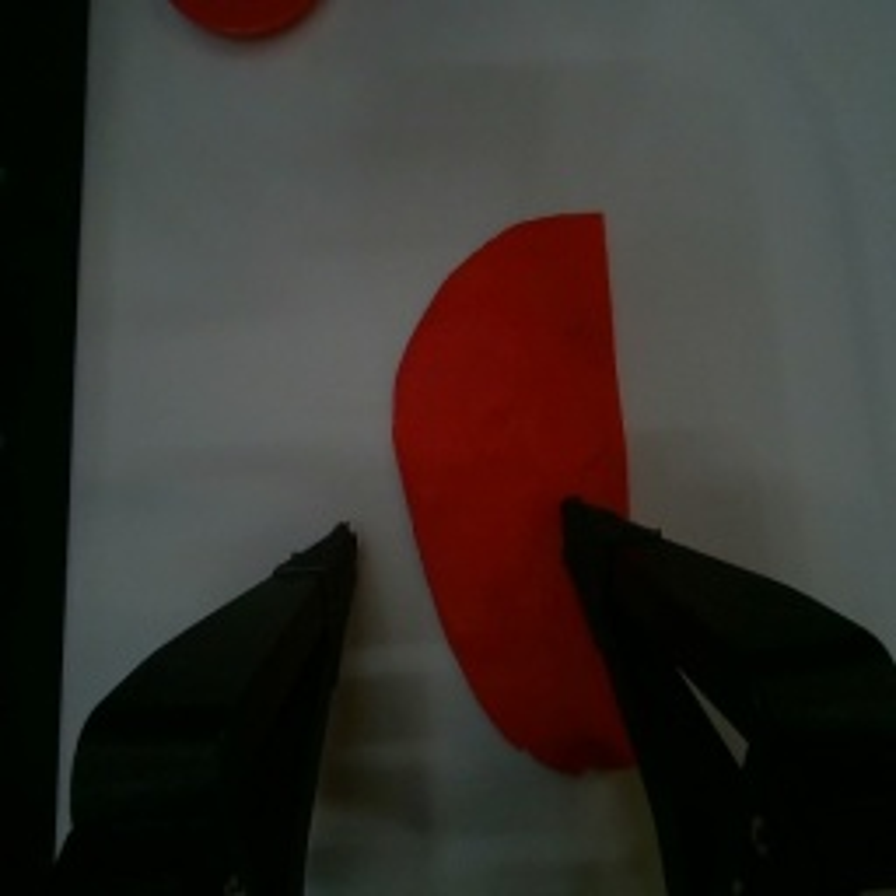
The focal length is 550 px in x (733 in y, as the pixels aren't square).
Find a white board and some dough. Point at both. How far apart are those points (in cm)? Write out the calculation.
White board: pixel (211, 316), depth ≈ 15.7 cm
Dough: pixel (530, 456), depth ≈ 15.0 cm
Gap in the image plane ≈ 9.5 cm
Depth gap = 15.7 − 15.0 = 0.7 cm
Straight-line distance = √(gap in the image plane² + depth gap²) = √(9.5² + 0.7²) = 9.5 cm
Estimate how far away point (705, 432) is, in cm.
15.7
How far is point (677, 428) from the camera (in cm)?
15.7
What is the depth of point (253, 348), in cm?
15.6
